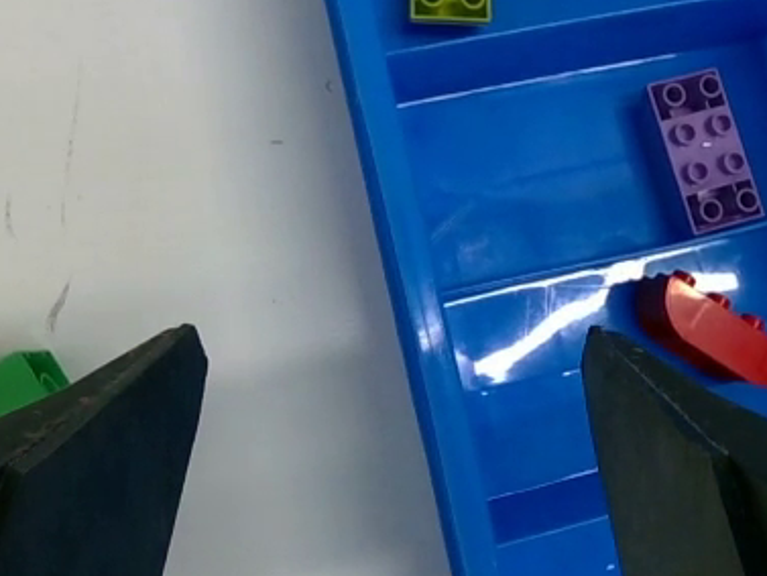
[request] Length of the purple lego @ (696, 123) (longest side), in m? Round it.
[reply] Somewhere around 0.06 meters.
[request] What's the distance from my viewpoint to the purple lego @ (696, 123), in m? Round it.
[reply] Close to 0.32 meters.
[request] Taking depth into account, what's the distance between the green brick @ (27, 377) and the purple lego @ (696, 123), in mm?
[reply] Estimated: 265 millimeters.
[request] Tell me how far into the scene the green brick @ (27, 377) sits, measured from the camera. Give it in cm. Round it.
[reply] That's 27 centimeters.
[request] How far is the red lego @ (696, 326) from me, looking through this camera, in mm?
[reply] Depth: 294 millimeters.
